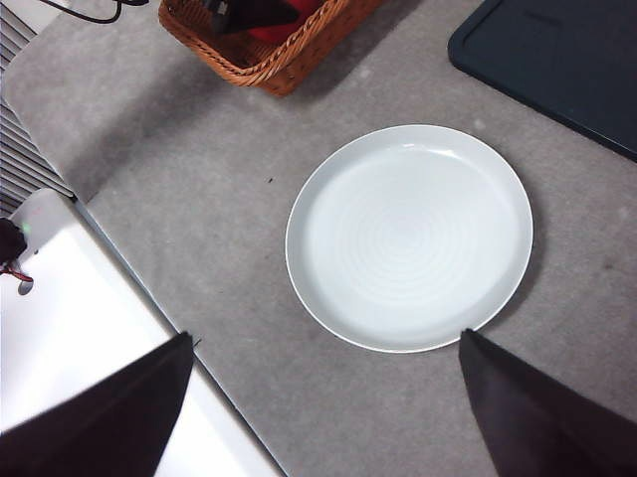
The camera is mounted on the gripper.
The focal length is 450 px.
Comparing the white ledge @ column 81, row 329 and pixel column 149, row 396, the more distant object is the white ledge @ column 81, row 329.
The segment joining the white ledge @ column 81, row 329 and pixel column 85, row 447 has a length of 40.6 centimeters.
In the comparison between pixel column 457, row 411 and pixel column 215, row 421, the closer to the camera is pixel column 457, row 411.
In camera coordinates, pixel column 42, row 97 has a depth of 59.1 centimeters.
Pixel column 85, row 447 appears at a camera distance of 7.7 centimeters.
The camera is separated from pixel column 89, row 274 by 45.3 centimeters.
